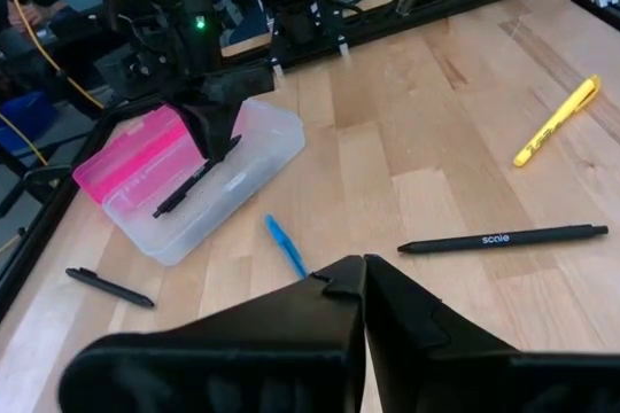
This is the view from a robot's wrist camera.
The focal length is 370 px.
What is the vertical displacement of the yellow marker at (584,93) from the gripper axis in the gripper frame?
Move 40 mm up.
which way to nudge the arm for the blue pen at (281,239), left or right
left
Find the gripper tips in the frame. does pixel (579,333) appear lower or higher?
In the frame, pixel (579,333) appears lower than the gripper tips.
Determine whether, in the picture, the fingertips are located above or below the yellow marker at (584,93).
In the picture, the fingertips are below the yellow marker at (584,93).
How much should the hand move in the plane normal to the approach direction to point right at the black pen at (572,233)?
It's 172 mm to the right and 50 mm down.
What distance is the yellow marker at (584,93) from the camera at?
The depth is 346 mm.
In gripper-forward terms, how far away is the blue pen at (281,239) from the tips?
Close to 216 mm.
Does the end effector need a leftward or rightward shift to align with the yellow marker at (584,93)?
Right!
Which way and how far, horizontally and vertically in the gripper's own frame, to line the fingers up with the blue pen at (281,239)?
The sideways and vertical offset from the gripper's axis to the blue pen at (281,239) is 43 mm to the left and 86 mm down.
